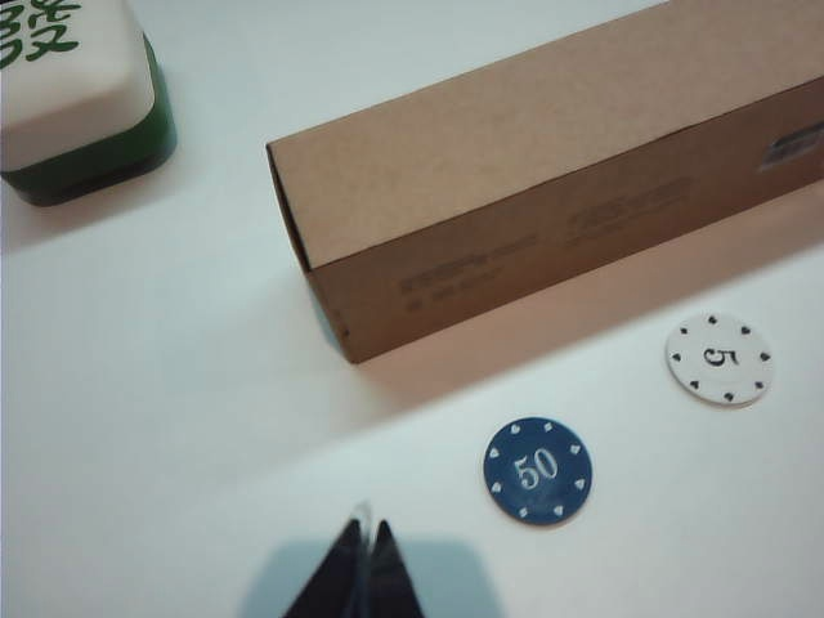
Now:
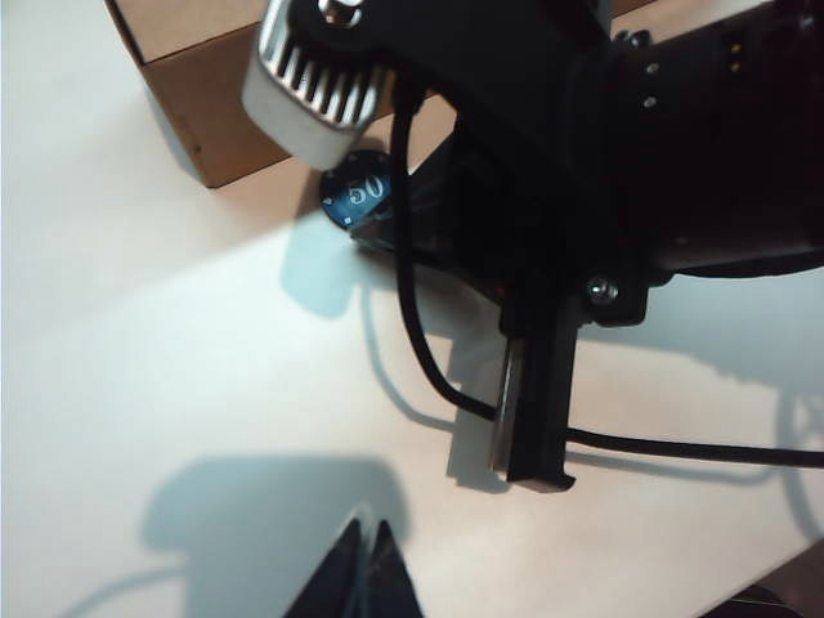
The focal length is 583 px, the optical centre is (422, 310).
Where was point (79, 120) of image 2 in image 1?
[240, 289]
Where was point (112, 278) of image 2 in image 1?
[253, 452]
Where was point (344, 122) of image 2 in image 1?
moved
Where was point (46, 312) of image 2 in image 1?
[189, 482]
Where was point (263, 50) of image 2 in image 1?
moved
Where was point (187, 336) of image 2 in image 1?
[317, 523]
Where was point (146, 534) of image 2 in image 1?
out of view
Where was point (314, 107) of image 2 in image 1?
moved
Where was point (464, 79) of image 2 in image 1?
moved
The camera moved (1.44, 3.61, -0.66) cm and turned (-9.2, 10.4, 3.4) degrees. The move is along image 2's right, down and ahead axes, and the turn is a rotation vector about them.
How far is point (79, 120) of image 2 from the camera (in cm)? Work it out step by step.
In image 1: (240, 289)
Lens distortion: small
With the camera's turn undone = (240, 289) rotated by (9.2, -10.4, -3.4) degrees = (107, 204)
Disparity in y = 204 - 120 = 84 px
Pixels from centre = 204 - 310 = -106 px
Depth = (focal length * move down - pixels from centre * move ahead) / disparity = (583 * 3.61 - (-106) * (-0.66)) / 84 = (2104.63 - 69.96) / 84 = 2034.67 / 84 = 24.2 cm
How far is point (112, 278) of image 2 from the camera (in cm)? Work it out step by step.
In image 1: (253, 452)
Lens distortion: small
With the camera's turn undone = (253, 452) rotated by (9.2, -10.4, -3.4) degrees = (144, 375)
Disparity in y = 375 - 278 = 97 px
Pixels from centre = 375 - 310 = 65 px
Depth = (focal length * move down - pixels from centre * move ahead) / disparity = (583 * 3.61 - 65 * (-0.66)) / 97 = (2104.63 - (-42.9)) / 97 = 2147.53 / 97 = 22.1 cm
